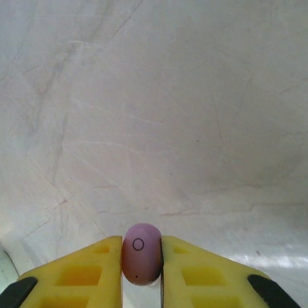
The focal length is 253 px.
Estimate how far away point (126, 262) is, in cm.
8.6
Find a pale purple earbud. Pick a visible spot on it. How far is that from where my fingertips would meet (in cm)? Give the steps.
Where the fingertips would meet: pixel (141, 250), depth ≈ 9.3 cm
Pale purple earbud: pixel (142, 252), depth ≈ 8.4 cm
Forward = object depth − fingertip depth = 8.4 − 9.3 = -0.9 cm
Right of the fingertips ≈ 0.0 cm
Down from the fingertips ≈ -0.3 cm
Total distance = √(forward² + right² + down²) = √((-0.9)² + 0.0² + (-0.3)²) = 0.9 cm
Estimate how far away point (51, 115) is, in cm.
18.0
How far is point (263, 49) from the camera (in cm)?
8.8
